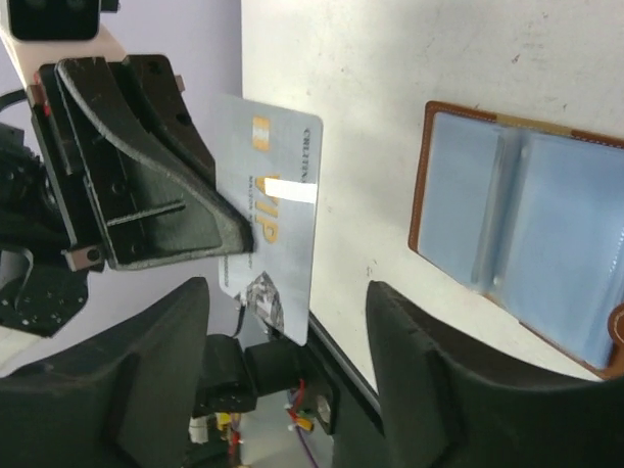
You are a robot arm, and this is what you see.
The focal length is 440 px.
3D distance between the spot at x=76, y=45 and the spot at x=521, y=90 ... 9.1 inches
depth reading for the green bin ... not in this picture
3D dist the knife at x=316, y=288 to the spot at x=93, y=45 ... can't see any knife
distance the light blue credit card at x=274, y=213 to the spot at x=441, y=417 ... 3.8 inches
Distance (the spot at x=438, y=79, the spot at x=482, y=236) ... 4.1 inches
